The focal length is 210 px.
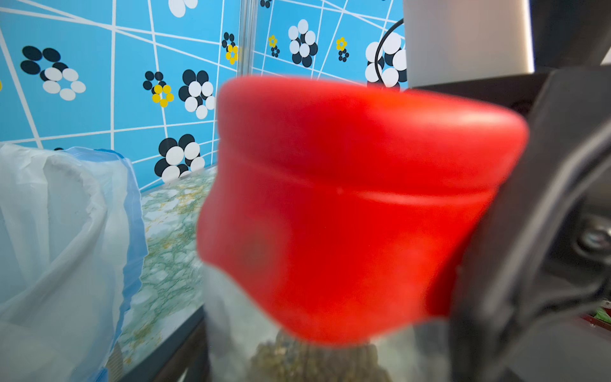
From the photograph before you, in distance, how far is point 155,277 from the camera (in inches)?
15.79

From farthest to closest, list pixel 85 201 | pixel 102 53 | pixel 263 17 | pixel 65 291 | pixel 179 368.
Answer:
pixel 263 17 → pixel 102 53 → pixel 85 201 → pixel 65 291 → pixel 179 368

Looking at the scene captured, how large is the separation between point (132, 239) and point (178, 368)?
0.212m

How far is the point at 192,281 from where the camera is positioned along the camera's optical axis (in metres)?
0.412

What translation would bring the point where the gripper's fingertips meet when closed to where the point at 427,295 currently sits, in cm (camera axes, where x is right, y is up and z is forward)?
(3.0, 2.1, -3.9)

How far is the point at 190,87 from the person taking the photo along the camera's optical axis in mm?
614

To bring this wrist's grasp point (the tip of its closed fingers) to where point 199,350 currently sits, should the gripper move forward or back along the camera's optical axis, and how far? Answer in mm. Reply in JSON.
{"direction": "back", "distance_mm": 23}

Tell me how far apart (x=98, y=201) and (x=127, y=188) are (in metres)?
0.079

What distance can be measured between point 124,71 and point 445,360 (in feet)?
2.194

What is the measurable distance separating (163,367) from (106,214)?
160 millimetres

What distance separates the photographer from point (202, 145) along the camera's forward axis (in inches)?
28.75

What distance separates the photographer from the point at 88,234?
143 millimetres

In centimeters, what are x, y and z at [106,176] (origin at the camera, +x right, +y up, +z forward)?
(-21.7, 0.3, 22.0)

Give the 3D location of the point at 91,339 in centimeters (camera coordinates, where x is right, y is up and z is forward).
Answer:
(-15.6, -10.4, 14.8)

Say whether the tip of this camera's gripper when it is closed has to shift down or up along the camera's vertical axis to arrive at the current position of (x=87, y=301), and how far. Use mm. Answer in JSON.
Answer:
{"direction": "down", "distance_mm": 25}

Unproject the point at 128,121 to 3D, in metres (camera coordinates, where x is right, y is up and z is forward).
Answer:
(-0.447, 0.129, 0.507)

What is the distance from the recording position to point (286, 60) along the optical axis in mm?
712

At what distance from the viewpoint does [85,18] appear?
1.274 ft

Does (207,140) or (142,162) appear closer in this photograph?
(142,162)

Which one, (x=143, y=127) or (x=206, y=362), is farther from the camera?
(x=143, y=127)

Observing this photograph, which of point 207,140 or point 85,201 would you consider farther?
point 207,140

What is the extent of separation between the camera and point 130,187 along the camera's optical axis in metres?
0.236

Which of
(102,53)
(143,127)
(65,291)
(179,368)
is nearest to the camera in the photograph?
(179,368)

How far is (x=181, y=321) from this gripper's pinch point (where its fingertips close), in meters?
0.382

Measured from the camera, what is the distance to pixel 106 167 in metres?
0.229

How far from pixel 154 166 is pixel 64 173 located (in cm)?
47.0

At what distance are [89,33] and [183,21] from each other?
0.200 m
